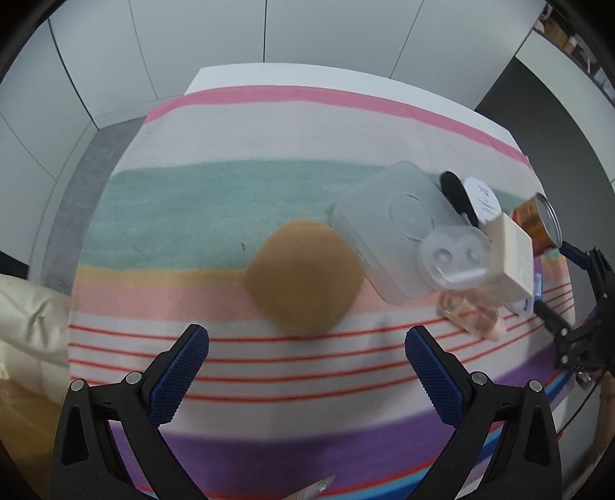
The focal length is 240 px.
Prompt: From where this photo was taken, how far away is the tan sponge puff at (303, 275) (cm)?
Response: 12.9 cm.

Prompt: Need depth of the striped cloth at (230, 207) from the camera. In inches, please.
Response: 6.0 in.

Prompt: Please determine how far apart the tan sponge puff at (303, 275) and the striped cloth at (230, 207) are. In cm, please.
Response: 7.1 cm.

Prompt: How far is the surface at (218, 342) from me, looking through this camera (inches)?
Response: 5.0 in.

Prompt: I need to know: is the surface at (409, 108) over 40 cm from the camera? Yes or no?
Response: No.

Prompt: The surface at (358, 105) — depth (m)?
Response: 0.207 m.

